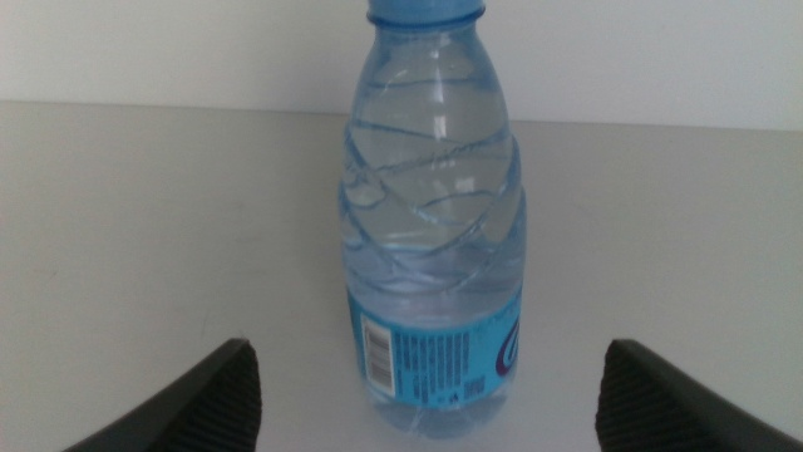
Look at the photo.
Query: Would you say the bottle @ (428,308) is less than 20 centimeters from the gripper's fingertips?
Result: Yes
